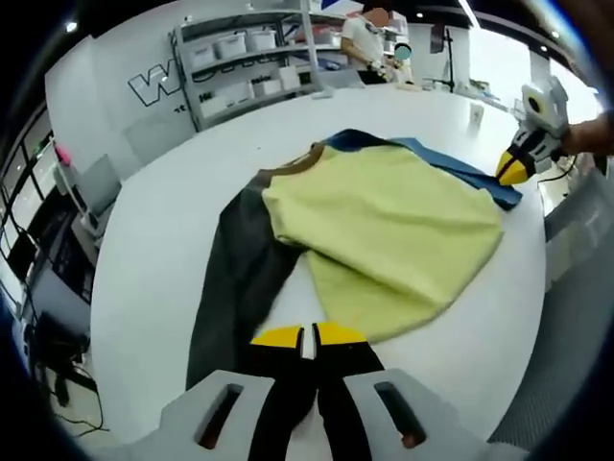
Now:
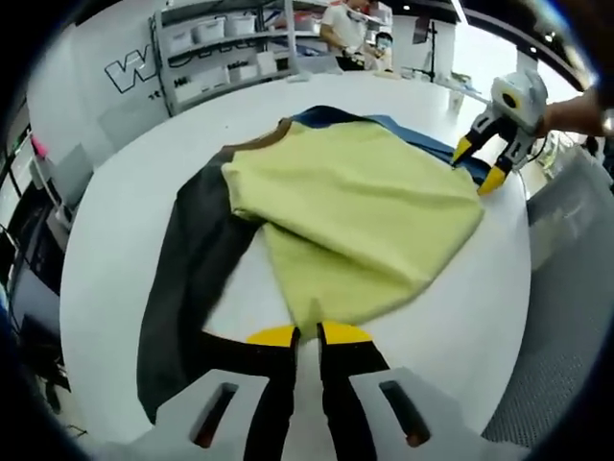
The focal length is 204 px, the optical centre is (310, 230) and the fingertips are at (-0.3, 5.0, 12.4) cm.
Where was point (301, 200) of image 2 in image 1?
[338, 228]
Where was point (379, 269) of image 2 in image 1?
[407, 292]
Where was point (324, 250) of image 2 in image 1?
[361, 275]
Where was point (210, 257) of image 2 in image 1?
[257, 281]
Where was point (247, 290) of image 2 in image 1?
[293, 312]
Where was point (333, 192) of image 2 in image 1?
[366, 219]
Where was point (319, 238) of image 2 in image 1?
[356, 265]
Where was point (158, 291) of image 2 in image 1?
[207, 311]
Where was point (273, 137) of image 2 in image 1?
[307, 162]
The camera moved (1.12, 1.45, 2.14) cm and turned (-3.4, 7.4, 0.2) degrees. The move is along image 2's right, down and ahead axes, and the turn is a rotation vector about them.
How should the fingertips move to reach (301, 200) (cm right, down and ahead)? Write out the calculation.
Same point in image 1: (338, 228)
Lens distortion: small
With the camera's turn undone = (338, 228) rotated by (3.4, -7.4, -0.2) degrees = (311, 216)
Shift in y = 216 - 200 = 16 px
Pixels from centre = 216 - 230 = -14 px
Depth = (focal length * move down - pixels from centre * move ahead) / shift = (204 * 1.45 - (-14) * 2.14) / 16 = (295.8 - (-29.96)) / 16 = 325.76 / 16 = 20.4 cm
Right of the camera = (x - centre x) * depth / focal length = (301 - 310) * 20.4 / 204 = -0.9 cm
Down from the camera = (y - centre y) * depth / focal length = (200 - 230) * 20.4 / 204 = -3.0 cm
Offset = (right, down, depth) - fingertips = (-0.9, -3.0, 20.4) - (-0.3, 5.0, 12.4) = (-0.6, -8.0, 8.0) cm
Is that point where the fingertips would close? no
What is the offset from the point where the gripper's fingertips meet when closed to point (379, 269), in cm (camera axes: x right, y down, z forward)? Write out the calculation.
Same point in image 1: (407, 292)
Lens distortion: too large to triangulate
Depth: about 14.4 cm
Right of the camera: about 5.1 cm
Down from the camera: about 2.9 cm
Offset = (right, down, depth) - fingertips = (5.1, 2.9, 14.4) - (-0.3, 5.0, 12.4) = (5.4, -2.1, 2.0) cm
Is that point where the fingertips would close? no
